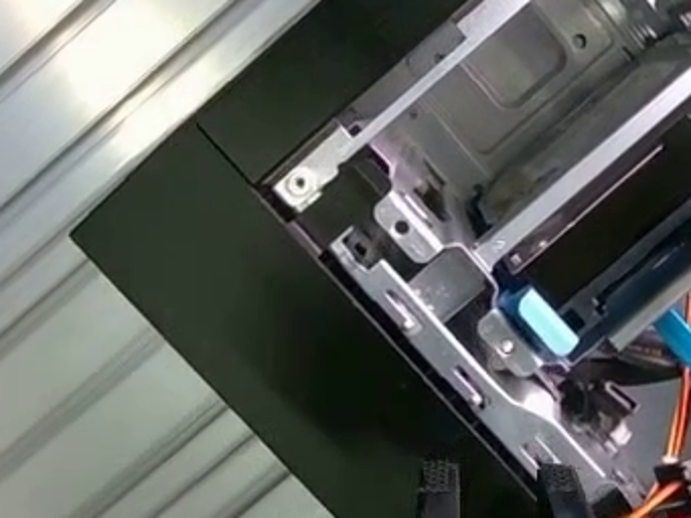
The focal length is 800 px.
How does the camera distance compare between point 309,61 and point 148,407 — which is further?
point 148,407

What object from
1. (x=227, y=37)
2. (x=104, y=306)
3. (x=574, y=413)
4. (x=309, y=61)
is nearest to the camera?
(x=309, y=61)

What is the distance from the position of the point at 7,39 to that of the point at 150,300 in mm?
221

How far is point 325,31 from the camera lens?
0.155m

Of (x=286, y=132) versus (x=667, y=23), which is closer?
(x=286, y=132)

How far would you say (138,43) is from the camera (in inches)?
13.25

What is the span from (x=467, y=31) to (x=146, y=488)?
0.918 ft

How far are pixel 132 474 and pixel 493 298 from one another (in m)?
0.242

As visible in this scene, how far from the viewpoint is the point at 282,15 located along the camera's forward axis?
32.8 cm

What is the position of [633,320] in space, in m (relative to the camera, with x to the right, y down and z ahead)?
(0.068, 0.015, 0.186)

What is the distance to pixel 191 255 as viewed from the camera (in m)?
0.168

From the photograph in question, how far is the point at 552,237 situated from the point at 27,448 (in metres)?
0.278

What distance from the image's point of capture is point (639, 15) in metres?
0.305

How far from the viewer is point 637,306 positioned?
0.184 metres

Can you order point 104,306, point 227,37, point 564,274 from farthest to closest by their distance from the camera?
point 104,306 → point 227,37 → point 564,274

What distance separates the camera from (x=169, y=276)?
0.170m

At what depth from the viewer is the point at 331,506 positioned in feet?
0.575

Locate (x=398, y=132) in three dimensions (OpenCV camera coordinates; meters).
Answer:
(0.022, -0.051, 0.322)

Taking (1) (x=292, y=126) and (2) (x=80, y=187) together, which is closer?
(1) (x=292, y=126)

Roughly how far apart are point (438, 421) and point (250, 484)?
0.215 meters

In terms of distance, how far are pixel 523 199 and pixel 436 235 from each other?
2.3 centimetres

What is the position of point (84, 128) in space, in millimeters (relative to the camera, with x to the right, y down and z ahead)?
(-107, -55, 346)

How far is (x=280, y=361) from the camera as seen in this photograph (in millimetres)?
170
